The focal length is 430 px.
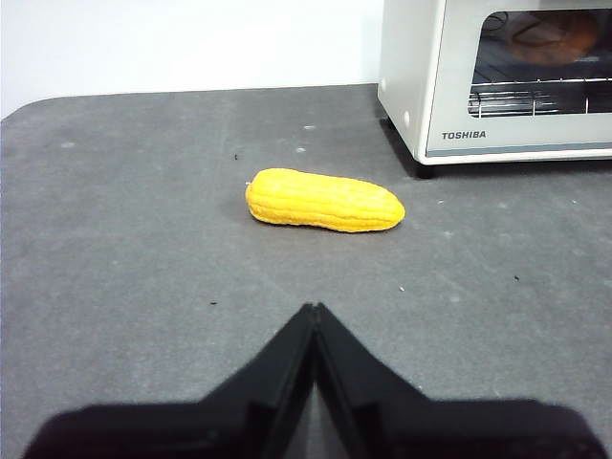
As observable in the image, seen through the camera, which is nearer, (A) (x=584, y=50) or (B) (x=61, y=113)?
(A) (x=584, y=50)

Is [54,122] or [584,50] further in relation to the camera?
[54,122]

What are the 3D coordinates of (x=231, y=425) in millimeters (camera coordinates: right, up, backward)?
(-10, -24, -54)

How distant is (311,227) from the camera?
37.5 cm

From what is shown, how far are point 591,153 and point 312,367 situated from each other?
1.353 ft

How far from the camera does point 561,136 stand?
0.412 meters

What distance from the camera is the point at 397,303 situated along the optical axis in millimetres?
296

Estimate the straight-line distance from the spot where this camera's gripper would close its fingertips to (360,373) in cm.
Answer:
3.7

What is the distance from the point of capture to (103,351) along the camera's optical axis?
0.267 metres

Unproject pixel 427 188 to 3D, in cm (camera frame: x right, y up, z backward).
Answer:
(11.3, 4.1, -42.8)

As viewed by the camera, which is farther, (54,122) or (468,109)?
(54,122)

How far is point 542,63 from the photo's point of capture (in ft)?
1.241

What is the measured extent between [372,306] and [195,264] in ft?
0.461

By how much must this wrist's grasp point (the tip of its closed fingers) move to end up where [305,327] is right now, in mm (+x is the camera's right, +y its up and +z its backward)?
(-3, 5, 13)

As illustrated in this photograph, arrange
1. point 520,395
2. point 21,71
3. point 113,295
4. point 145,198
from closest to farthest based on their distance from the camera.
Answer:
1. point 520,395
2. point 113,295
3. point 145,198
4. point 21,71

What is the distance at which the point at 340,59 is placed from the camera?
28.41 inches

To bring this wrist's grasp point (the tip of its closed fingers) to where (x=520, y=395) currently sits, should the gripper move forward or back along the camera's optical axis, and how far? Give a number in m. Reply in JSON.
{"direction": "forward", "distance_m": 0.113}

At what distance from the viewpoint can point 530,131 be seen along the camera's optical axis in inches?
16.03

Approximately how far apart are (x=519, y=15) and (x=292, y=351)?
0.368 metres

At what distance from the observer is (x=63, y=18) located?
0.646m

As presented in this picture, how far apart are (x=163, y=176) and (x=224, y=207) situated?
0.332 feet

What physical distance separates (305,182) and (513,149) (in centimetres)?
20.5

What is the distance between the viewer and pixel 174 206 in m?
0.411

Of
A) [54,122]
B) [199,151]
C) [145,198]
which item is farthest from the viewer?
[54,122]

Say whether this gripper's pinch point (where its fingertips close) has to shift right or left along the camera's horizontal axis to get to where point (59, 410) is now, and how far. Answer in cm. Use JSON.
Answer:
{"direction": "left", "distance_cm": 13.7}

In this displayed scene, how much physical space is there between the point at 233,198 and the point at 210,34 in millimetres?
385

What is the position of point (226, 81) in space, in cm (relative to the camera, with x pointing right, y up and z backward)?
(-14.4, 24.6, -72.1)
